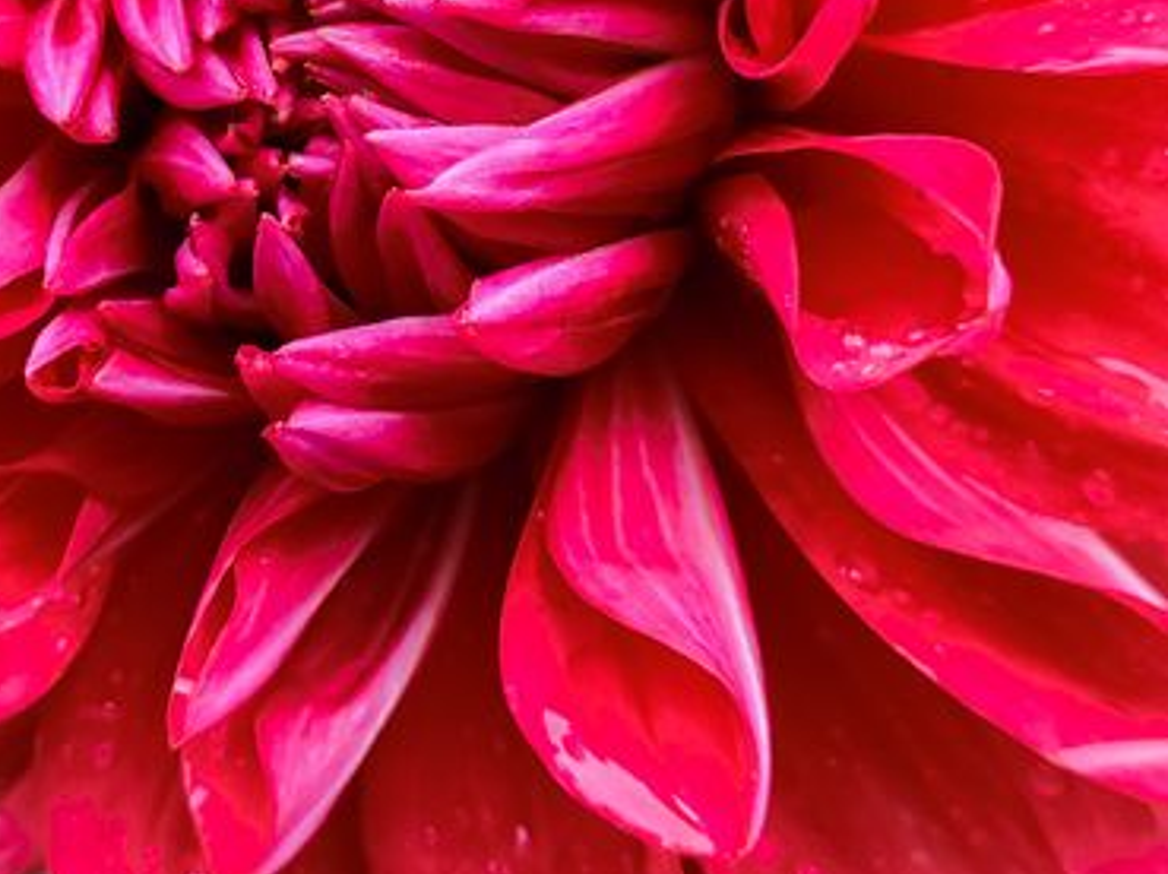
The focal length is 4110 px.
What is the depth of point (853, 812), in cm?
29.8
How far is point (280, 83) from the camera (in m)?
0.305
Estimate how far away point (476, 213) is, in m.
0.294
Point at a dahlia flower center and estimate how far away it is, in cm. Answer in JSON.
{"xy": [387, 68], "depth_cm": 30.2}
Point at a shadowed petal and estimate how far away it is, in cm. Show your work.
Location: (637, 622)
Opposite edges: (602, 375), (669, 843)
Size in the image = √((669 − 602)² + (843 − 375)²) = 473 px
Actual size ≈ 3.3 cm
Distance from the camera = focal length × actual size ÷ size in the image = 4110 × 3.3 ÷ 473 = 28.7 cm
